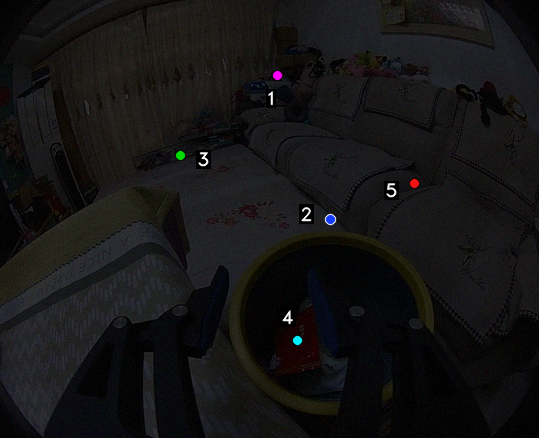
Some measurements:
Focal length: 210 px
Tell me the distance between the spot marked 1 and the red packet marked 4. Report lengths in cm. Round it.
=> About 270 cm, straight-line.
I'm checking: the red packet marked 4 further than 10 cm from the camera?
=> Yes.
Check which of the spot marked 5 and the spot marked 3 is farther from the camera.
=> It would be the spot marked 3.
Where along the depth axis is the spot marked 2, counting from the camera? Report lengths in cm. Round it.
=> Roughly 107 cm.
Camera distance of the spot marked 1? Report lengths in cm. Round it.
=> Roughly 211 cm from the viewpoint.
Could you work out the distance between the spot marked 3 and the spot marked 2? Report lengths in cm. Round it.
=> Best guess: 186 cm.
